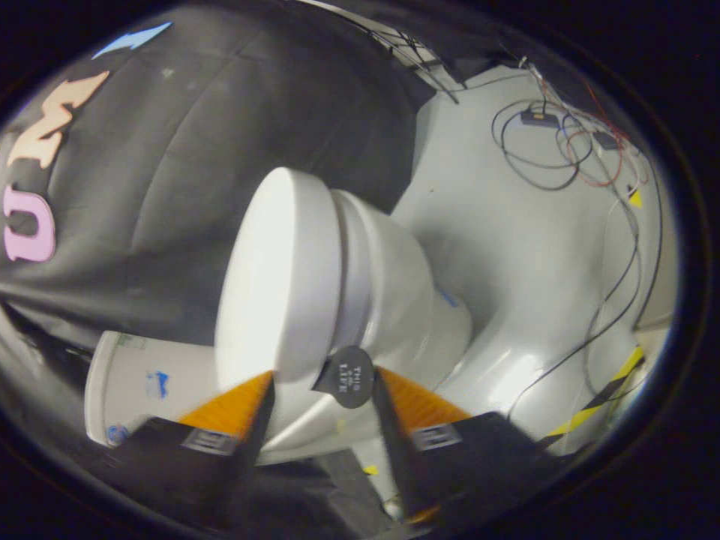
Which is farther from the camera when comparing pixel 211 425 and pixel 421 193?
pixel 421 193

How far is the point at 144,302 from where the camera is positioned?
545 mm

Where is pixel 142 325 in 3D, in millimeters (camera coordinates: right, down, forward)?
(-730, 214, 570)

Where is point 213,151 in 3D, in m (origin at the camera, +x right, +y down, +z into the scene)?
(-0.328, -0.329, 0.438)

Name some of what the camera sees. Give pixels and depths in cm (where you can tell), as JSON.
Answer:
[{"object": "white boxy tank", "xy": [139, 382], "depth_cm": 26.3}, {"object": "toilet", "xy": [364, 300]}, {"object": "small round dark tag", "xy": [349, 377]}]

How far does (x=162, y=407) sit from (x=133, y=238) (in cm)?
50.0

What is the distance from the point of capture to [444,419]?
0.266 feet

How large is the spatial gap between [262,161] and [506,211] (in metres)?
0.563

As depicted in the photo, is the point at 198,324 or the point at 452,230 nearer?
the point at 452,230

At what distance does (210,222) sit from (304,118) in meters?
0.390

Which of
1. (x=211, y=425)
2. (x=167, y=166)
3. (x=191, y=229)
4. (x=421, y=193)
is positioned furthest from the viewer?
(x=421, y=193)

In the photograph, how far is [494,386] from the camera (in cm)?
31.4

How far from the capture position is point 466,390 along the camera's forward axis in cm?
34.9

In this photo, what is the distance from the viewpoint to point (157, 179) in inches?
15.87

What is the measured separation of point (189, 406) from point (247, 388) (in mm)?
373

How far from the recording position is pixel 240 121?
0.423 m

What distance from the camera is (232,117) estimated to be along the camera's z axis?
0.408 meters

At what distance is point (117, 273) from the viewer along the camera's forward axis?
1.490 ft
